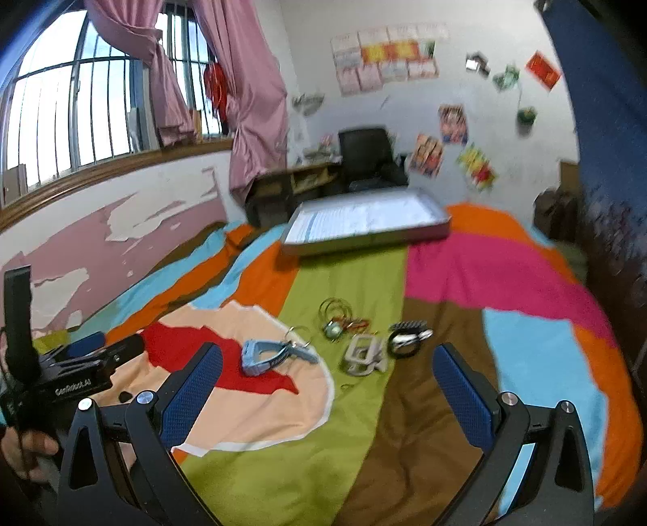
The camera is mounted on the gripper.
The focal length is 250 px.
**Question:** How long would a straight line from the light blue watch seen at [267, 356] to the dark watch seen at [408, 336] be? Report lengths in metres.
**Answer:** 0.212 m

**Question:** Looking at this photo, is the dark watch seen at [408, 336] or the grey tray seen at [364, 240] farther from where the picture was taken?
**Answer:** the grey tray

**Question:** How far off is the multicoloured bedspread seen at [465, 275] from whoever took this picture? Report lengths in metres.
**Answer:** 0.384 m

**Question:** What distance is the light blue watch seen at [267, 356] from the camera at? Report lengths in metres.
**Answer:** 0.351 m

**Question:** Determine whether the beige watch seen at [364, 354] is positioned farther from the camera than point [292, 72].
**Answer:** no

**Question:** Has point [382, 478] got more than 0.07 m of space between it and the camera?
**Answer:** yes

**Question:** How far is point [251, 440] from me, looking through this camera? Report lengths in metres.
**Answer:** 0.218 m

